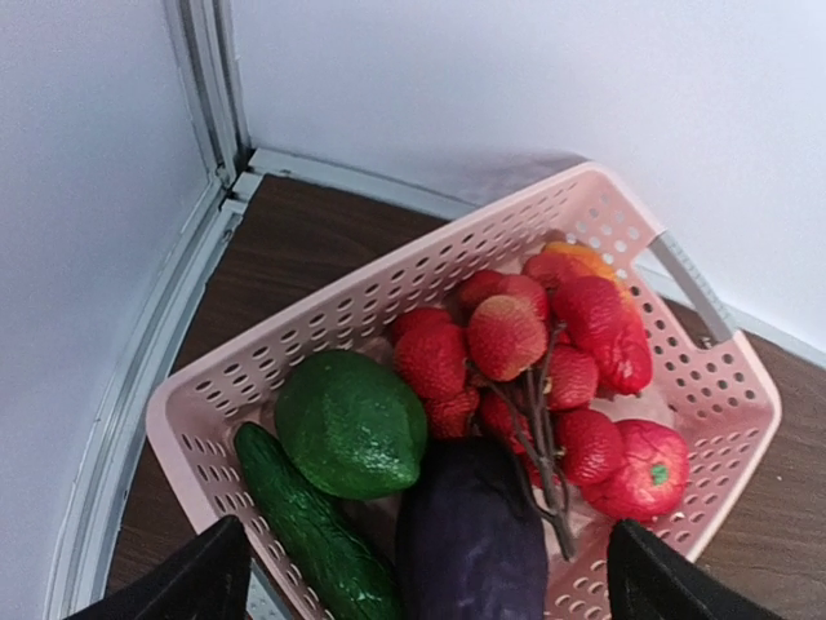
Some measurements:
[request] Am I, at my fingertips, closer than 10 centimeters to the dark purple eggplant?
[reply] yes
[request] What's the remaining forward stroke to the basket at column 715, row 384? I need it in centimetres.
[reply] 14.6 centimeters
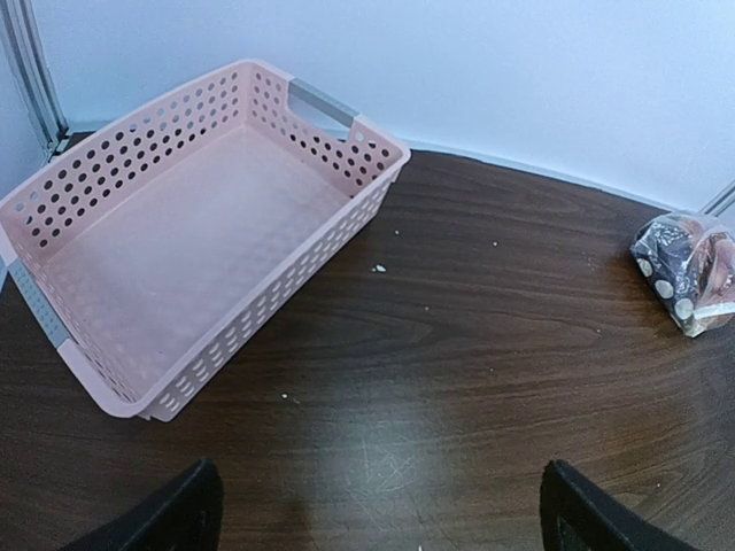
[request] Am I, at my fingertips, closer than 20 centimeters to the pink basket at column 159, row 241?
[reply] no
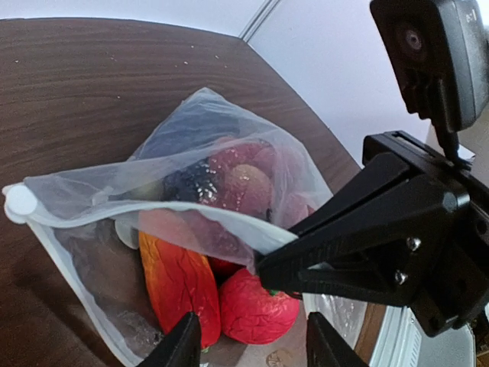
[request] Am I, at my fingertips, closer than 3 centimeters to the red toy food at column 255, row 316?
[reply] no
